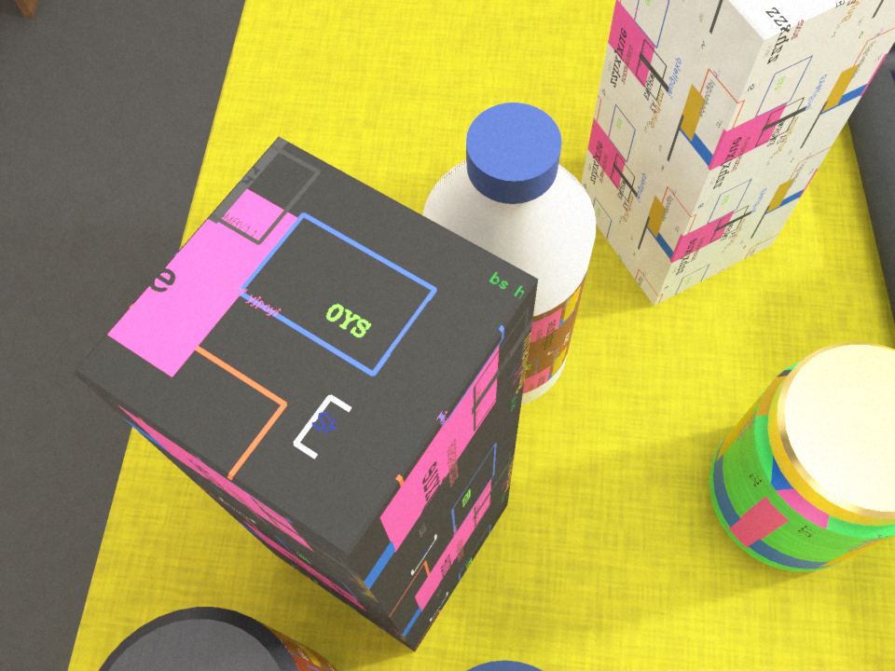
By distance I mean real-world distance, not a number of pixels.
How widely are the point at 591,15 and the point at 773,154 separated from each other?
0.203m

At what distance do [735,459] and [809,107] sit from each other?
0.446 ft

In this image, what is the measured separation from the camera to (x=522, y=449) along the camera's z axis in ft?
1.334

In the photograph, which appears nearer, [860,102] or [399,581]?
[399,581]

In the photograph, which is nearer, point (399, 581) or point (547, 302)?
point (399, 581)

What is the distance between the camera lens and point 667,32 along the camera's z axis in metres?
0.313

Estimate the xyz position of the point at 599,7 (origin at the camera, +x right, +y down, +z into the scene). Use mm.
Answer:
(87, -187, 512)

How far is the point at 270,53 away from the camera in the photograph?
50.5 cm

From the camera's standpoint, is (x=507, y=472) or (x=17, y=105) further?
(x=17, y=105)

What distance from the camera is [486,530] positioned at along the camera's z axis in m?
0.372

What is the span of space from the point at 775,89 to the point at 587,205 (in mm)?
73

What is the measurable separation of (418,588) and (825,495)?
5.48 inches

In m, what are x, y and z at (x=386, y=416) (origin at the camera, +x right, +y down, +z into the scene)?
(-0.013, 0.017, 0.187)

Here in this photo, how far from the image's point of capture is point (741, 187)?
1.180 feet

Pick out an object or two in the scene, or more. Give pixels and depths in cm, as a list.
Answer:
- jar (813, 461): 30.3 cm

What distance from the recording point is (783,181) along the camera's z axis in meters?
0.377

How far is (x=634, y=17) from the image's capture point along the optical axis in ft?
1.078

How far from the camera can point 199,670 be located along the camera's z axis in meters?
0.257
